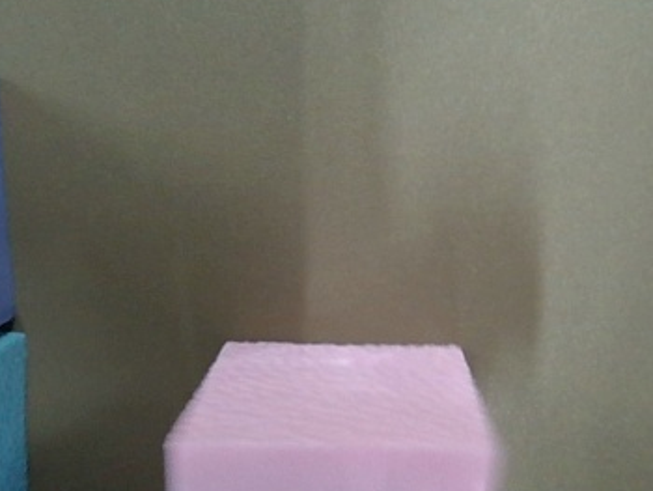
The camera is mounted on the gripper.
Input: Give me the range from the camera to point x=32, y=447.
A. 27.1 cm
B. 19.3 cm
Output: B. 19.3 cm
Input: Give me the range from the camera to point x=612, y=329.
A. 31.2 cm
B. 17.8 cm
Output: B. 17.8 cm
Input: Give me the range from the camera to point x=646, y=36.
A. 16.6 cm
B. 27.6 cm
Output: A. 16.6 cm
